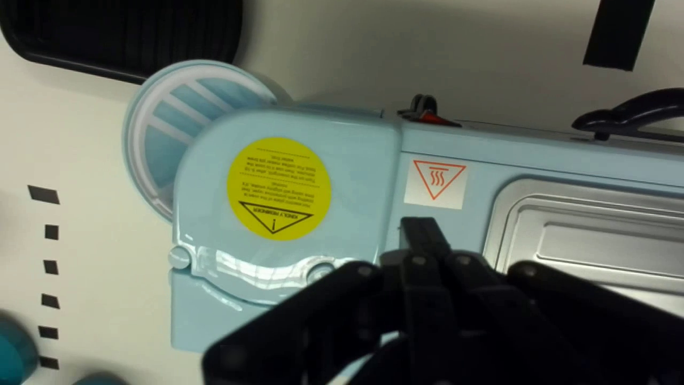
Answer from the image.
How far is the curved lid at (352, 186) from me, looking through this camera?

It's 0.235 metres away.

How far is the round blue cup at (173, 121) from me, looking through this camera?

It's 0.270 metres away.

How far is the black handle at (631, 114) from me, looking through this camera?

It's 0.235 metres away.

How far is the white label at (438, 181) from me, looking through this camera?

It's 0.236 metres away.

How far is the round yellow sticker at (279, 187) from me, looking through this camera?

It's 0.239 metres away.

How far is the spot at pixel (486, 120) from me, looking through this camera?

It's 0.420 metres away.

